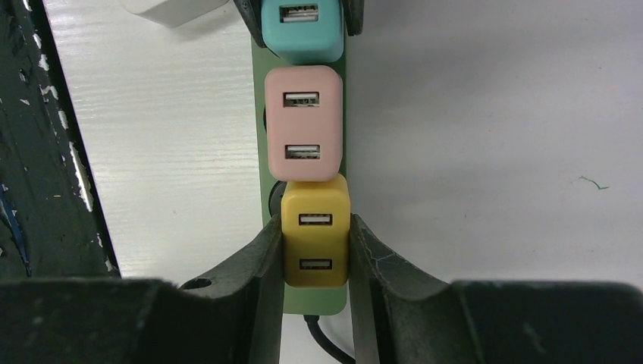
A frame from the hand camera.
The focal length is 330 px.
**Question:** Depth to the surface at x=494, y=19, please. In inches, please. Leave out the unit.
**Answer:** 6.6

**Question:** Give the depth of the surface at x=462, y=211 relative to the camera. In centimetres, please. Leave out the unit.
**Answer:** 19.7

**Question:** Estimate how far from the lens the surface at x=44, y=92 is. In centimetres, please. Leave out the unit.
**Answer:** 20.1

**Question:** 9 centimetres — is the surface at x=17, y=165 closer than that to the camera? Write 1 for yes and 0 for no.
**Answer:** 0

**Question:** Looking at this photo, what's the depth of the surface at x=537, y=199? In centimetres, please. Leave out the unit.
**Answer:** 19.1

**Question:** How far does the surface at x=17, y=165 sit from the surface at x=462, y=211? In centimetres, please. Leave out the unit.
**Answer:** 28.9

